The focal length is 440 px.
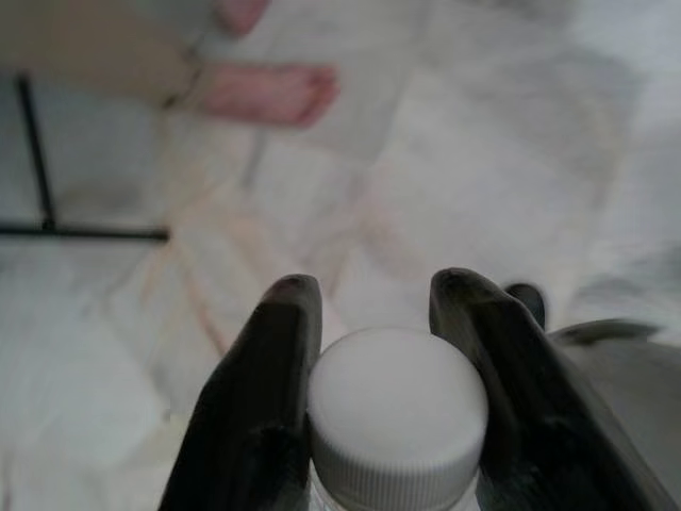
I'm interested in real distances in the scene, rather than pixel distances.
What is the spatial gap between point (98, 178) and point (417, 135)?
1.984ft

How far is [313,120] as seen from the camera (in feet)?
2.306

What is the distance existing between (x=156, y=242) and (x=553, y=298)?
65.1 cm

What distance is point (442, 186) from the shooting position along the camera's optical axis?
64.4 centimetres

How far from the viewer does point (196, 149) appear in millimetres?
777

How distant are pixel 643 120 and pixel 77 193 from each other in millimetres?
960

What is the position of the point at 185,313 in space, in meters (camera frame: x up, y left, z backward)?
(-0.105, 0.274, -0.726)

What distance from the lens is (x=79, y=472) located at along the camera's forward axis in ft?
2.549

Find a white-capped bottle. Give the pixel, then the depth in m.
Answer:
(396, 416), 0.062 m

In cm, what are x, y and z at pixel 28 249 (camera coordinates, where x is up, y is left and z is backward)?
(0.2, 62.1, -82.9)

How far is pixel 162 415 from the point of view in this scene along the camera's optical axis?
73.1 cm

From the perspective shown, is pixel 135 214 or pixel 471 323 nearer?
pixel 471 323

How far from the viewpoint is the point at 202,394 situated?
0.063 metres

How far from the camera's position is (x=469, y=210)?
63.2 centimetres

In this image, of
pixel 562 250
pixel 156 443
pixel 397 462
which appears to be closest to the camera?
pixel 397 462

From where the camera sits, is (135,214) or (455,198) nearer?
(455,198)

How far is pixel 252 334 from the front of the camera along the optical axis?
0.228 ft

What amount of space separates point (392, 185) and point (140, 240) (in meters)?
0.439
